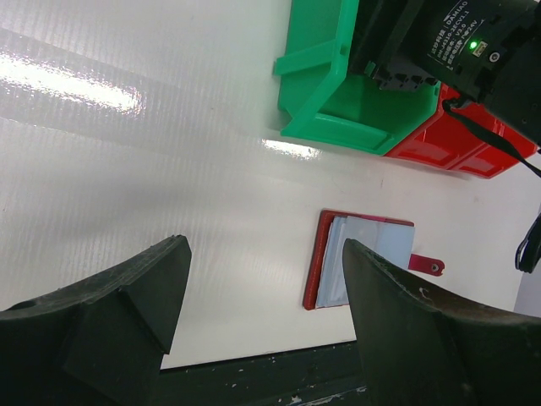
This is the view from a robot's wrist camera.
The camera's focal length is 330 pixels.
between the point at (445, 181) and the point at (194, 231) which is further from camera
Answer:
The point at (445, 181).
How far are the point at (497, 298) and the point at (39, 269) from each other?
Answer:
71.8 cm.
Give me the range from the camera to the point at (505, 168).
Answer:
43.1 cm.
